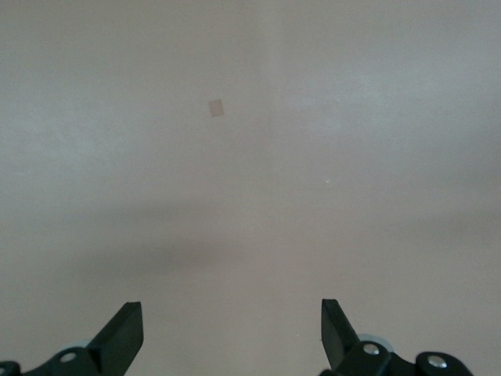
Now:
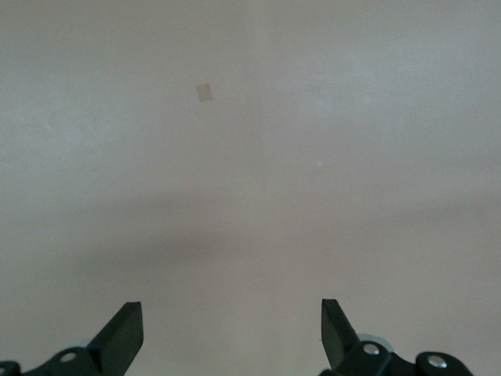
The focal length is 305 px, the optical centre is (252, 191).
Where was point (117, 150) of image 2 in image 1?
[127, 161]
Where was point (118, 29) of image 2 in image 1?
[135, 44]
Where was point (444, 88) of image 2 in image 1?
[450, 111]
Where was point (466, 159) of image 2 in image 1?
[471, 180]
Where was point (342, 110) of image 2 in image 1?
[351, 129]
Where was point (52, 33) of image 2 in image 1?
[70, 47]
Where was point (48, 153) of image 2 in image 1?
[60, 163]
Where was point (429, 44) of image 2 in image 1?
[436, 68]
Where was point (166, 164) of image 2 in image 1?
[175, 176]
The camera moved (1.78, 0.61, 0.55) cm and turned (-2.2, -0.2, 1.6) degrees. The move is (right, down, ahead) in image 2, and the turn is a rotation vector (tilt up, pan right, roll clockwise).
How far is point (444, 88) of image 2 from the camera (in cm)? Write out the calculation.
Same point in image 1: (450, 111)
Lens distortion: small
Without the rotation = (450, 111) rotated by (2.2, 0.2, -1.6) degrees = (451, 93)
Parallax in x = 451 − 444 = 7 px, too small to triangulate
Depth by eye ≈ 53.8 cm
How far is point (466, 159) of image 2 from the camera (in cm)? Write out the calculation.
Same point in image 1: (471, 180)
Lens distortion: small
Without the rotation = (471, 180) rotated by (2.2, 0.2, -1.6) degrees = (473, 162)
Parallax in x = 473 − 466 = 7 px, too small to triangulate
Depth by eye ≈ 56.1 cm
